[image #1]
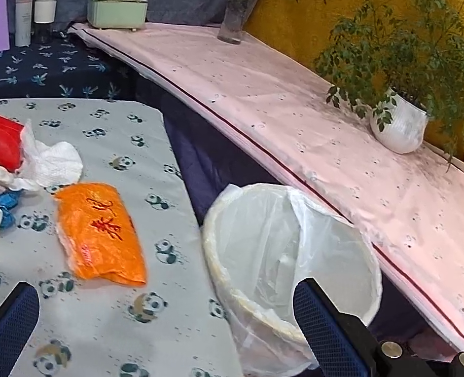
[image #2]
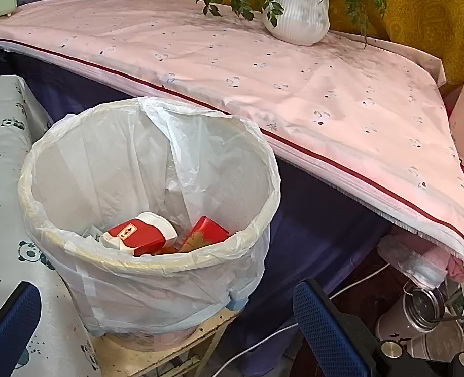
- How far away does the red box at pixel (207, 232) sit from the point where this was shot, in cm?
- 37.0 cm
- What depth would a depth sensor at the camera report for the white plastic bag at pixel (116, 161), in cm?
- 39.3 cm
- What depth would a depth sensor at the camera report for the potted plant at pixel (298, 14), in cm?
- 59.2 cm
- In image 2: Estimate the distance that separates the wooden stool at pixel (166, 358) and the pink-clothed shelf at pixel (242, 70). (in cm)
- 44.1 cm
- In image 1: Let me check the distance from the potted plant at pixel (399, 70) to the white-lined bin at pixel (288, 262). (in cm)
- 59.4 cm
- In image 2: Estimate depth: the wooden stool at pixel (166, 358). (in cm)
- 39.7 cm
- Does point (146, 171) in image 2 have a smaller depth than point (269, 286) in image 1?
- yes
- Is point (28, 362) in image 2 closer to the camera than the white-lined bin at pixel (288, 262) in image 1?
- yes
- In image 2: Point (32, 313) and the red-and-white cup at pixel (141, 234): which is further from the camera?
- the red-and-white cup at pixel (141, 234)
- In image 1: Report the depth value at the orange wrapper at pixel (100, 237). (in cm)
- 27.9 cm
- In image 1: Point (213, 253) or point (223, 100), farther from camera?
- point (223, 100)
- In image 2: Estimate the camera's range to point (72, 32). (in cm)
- 48.2 cm
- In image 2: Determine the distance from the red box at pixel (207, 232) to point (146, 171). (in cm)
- 12.4 cm
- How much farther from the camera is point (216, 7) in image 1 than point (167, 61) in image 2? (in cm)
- 81.0 cm
